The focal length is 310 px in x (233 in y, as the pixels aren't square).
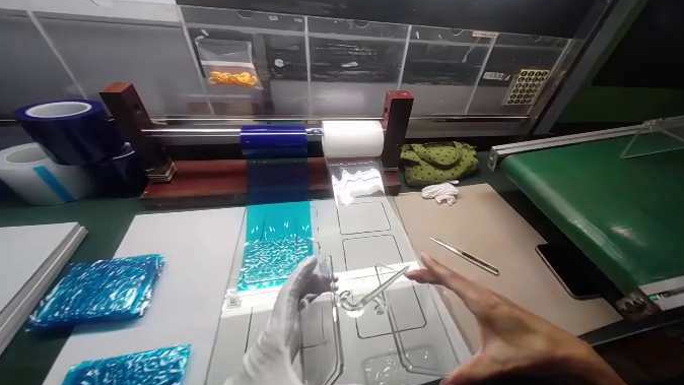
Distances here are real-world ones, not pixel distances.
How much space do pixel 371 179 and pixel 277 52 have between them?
0.417 metres

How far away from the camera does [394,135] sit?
2.332 ft

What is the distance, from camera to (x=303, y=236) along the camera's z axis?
2.382 feet

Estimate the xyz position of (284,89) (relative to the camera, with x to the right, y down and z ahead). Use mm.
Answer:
(-136, -326, 746)

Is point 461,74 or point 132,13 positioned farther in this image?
point 461,74

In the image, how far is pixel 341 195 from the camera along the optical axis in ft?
2.304

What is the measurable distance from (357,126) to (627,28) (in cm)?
88.8

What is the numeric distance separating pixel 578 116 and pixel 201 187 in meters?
1.284

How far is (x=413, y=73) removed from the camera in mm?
708

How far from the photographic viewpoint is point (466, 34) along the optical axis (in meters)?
0.635

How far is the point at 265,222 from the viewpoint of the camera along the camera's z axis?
73.6cm

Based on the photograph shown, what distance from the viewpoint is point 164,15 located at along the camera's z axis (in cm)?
58.2

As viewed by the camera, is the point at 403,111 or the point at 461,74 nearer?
the point at 403,111

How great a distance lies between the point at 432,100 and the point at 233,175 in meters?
0.564

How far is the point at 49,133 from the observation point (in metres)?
0.708

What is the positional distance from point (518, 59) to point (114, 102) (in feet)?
2.944

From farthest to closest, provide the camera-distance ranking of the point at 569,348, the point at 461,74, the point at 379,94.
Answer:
the point at 379,94
the point at 461,74
the point at 569,348

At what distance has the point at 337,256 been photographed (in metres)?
0.690

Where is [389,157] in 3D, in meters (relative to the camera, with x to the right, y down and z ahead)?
(0.113, -0.110, 0.738)

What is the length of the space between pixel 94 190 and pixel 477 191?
0.922 metres

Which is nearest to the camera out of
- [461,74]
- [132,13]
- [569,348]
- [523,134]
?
[569,348]

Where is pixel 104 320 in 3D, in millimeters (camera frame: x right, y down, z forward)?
(-353, 251, 594)

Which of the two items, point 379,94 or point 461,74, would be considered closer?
point 461,74
